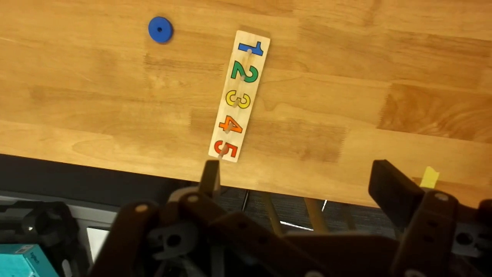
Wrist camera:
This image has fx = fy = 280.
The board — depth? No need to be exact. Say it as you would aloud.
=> Seventeen inches
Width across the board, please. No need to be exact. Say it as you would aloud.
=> Two inches
